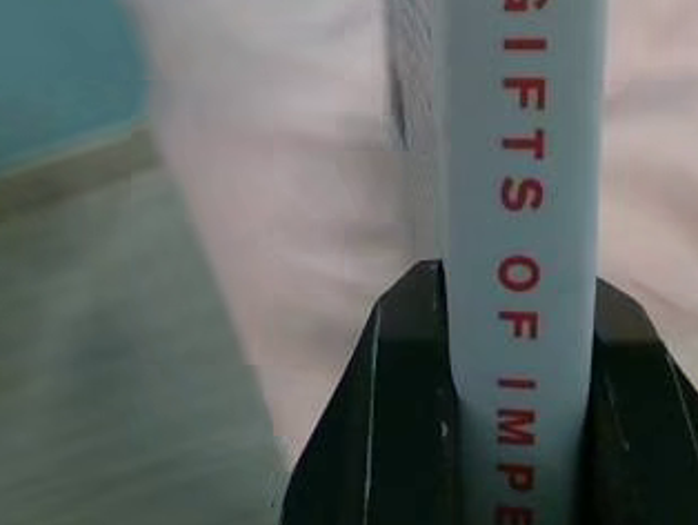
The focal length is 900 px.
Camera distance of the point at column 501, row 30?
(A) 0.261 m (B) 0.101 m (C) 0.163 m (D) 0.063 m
D
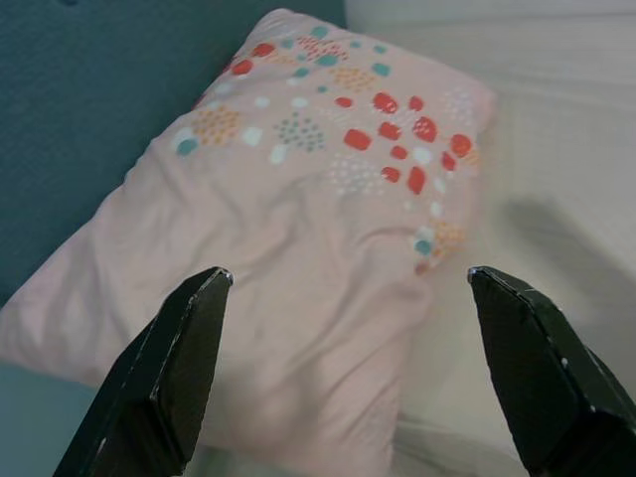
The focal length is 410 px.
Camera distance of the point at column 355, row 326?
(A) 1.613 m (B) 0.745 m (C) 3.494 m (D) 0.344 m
D
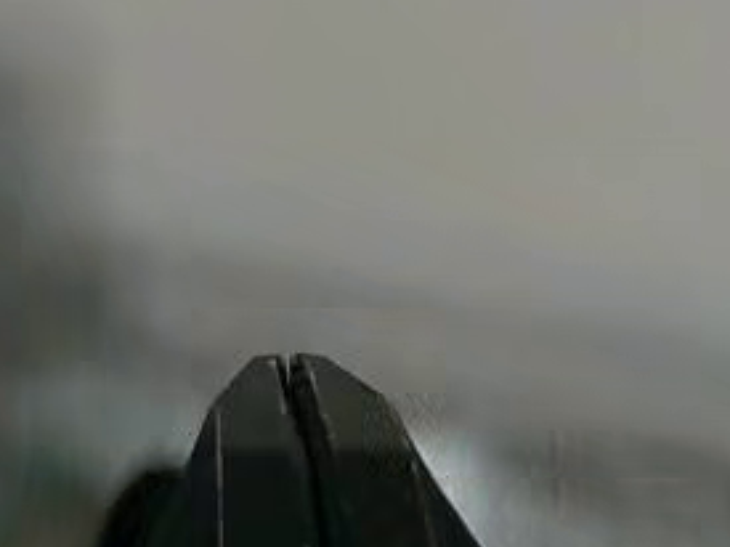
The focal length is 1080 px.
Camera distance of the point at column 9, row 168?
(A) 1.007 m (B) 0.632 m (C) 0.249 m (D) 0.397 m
C
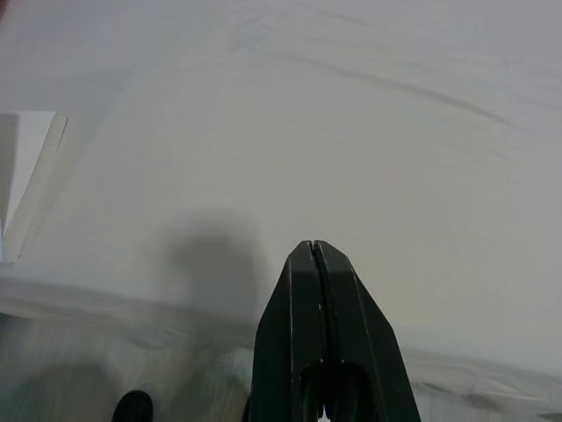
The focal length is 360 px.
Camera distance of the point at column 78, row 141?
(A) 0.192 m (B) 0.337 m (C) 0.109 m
B
